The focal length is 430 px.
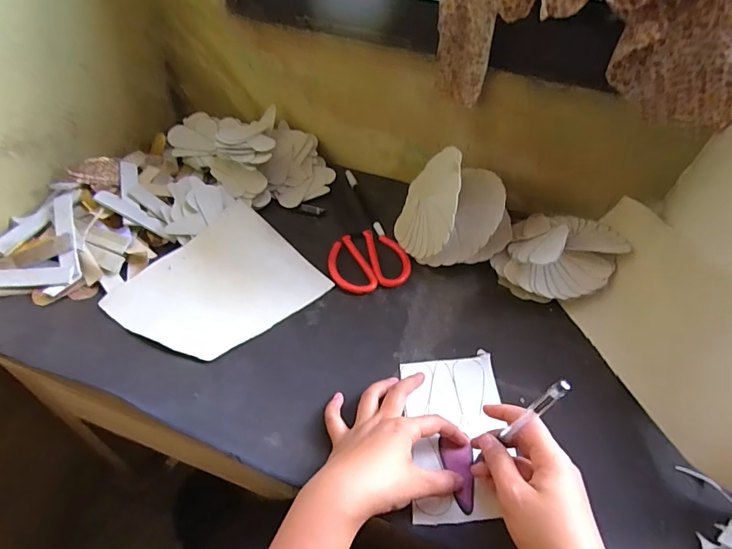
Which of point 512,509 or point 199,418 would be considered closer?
point 512,509

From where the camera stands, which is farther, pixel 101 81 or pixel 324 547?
pixel 101 81

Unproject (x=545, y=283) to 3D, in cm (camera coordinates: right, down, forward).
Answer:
(20.8, 1.0, 50.3)

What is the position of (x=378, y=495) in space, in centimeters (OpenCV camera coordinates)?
(0.9, 16.1, 31.7)

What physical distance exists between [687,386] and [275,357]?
15.63 inches

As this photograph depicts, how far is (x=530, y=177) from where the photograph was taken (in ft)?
1.95

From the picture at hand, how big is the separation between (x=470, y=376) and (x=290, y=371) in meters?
0.18

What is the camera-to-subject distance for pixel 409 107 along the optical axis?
585mm

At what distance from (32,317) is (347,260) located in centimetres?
34.1

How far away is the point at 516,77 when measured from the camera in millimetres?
524

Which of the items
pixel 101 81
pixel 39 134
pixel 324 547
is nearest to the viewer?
pixel 324 547

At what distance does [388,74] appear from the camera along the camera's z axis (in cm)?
57.1

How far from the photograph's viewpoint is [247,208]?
0.55 meters

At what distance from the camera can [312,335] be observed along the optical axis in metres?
0.47

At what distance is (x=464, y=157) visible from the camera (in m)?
0.60

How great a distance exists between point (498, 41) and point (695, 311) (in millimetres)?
422

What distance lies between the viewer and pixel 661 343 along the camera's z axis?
1.430ft

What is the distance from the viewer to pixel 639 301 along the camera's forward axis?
0.47m

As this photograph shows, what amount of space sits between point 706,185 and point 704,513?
31.7cm

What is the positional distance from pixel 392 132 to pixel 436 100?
0.08m

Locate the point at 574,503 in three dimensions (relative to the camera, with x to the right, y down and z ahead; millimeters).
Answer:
(145, 159, 301)

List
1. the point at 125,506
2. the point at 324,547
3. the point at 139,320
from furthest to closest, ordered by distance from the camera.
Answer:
the point at 125,506 > the point at 139,320 > the point at 324,547

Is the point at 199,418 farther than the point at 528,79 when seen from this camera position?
No
